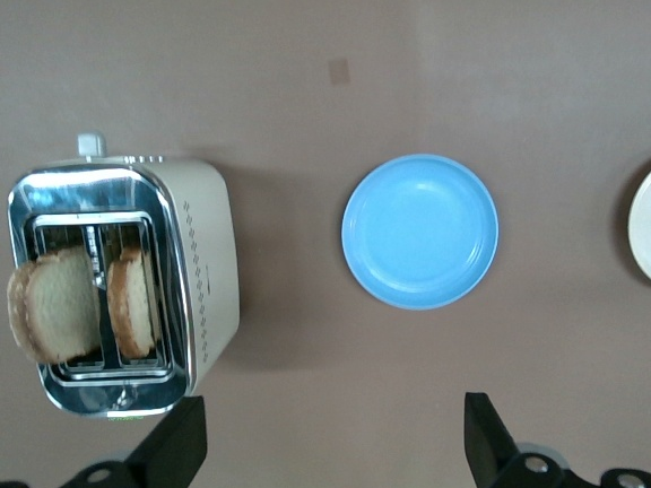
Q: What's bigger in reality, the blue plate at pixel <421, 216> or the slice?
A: the blue plate
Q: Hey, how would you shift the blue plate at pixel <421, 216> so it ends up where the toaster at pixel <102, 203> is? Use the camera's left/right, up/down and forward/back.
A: 30.4 cm left; 0.2 cm up; 18.3 cm back
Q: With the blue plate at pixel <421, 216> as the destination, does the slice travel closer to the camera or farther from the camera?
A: farther
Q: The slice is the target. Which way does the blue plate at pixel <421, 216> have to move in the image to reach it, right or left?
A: left
